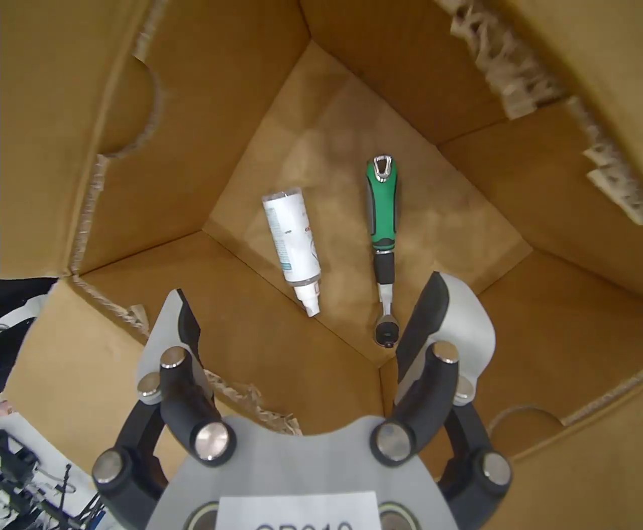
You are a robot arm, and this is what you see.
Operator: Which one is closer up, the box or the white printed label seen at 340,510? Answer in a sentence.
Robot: Between the box and the white printed label seen at 340,510, the lens is nearest to the white printed label.
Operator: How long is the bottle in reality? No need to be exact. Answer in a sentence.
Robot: The object referred to as the bottle is roughly 5 in long.
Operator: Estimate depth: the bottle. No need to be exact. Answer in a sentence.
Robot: From where the picture was taken, the bottle is about 9 in away.
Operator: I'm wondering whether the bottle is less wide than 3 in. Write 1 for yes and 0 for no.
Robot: 1
